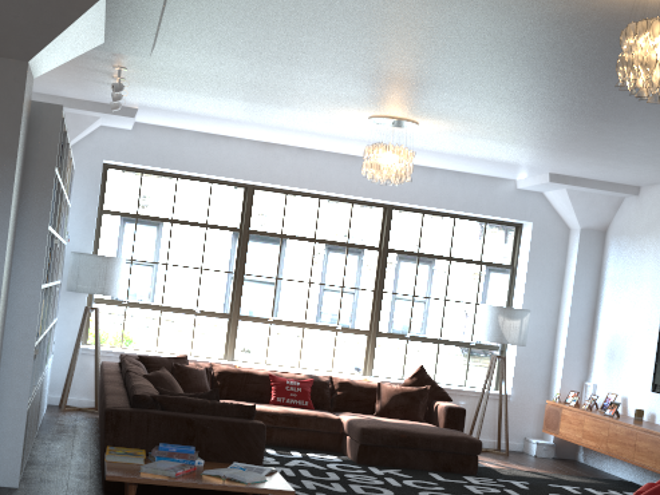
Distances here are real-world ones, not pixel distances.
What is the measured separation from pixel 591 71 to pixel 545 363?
6.45 metres

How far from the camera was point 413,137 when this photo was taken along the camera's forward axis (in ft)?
35.9

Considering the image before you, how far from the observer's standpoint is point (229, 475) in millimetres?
7035

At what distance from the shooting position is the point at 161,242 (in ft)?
41.9

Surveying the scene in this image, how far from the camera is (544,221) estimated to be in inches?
521

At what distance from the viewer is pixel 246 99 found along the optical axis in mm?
10043

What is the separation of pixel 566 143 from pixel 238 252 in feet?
13.7

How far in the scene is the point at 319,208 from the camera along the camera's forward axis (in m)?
13.1

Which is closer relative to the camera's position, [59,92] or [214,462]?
[214,462]

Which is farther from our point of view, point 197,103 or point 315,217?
point 315,217

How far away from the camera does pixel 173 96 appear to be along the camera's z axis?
10.4m

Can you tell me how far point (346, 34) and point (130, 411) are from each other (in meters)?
2.74

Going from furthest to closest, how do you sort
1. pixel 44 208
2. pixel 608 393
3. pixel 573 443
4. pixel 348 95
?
pixel 573 443 > pixel 608 393 > pixel 348 95 > pixel 44 208

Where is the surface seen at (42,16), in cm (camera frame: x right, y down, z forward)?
(-157, -126, 665)

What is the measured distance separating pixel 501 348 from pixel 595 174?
8.40 feet

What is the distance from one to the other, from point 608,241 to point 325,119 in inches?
159

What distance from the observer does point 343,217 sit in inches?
519

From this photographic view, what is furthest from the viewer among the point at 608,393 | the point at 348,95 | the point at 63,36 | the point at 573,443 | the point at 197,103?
the point at 573,443

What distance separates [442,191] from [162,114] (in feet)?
10.7

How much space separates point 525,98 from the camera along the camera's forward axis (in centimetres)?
840

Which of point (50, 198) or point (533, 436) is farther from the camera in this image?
point (533, 436)

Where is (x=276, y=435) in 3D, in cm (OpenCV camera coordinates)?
(-50, 174, 1091)

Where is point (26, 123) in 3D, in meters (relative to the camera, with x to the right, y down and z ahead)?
(-1.81, -0.73, 7.21)
